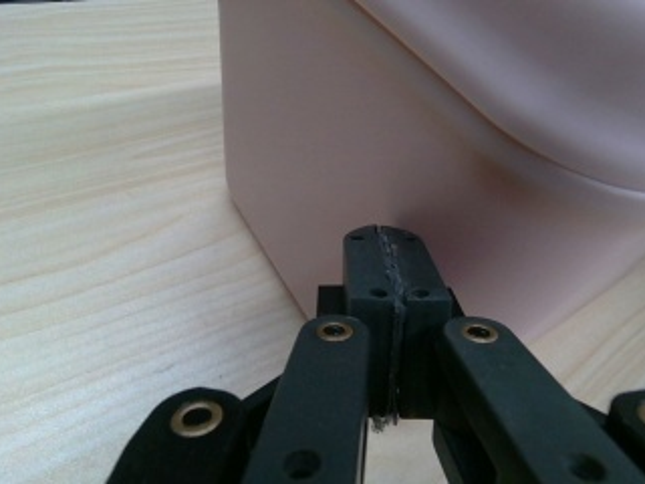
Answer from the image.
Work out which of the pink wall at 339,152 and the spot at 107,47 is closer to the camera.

pink wall at 339,152

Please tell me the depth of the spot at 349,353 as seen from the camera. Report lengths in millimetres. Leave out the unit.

68

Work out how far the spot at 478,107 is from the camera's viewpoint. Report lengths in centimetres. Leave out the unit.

6.9

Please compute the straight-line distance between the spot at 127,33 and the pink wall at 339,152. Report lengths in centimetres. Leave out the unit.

26.9

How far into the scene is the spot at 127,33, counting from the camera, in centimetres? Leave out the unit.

30.5

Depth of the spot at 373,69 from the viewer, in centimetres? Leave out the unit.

8.5

